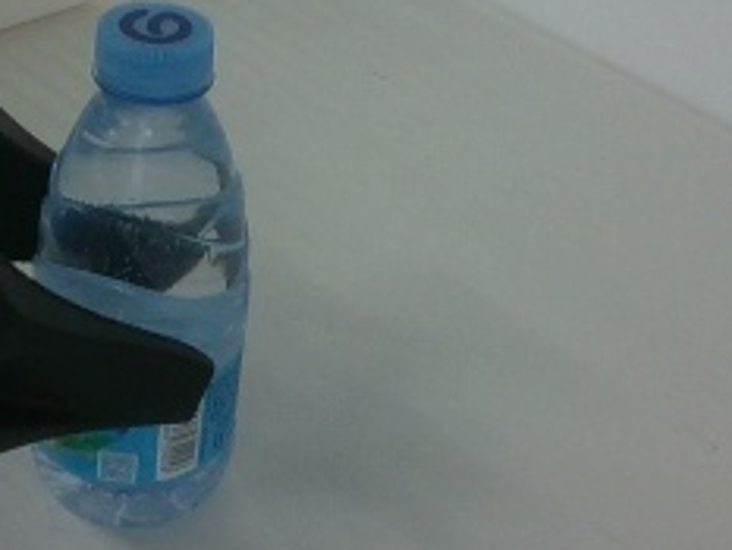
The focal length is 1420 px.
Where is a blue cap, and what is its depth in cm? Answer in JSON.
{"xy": [155, 39], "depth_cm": 35.8}
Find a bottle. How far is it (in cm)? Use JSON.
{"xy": [142, 259], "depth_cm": 37.3}
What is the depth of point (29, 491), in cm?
45.3
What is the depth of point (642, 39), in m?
0.742
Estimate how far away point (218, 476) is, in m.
0.451
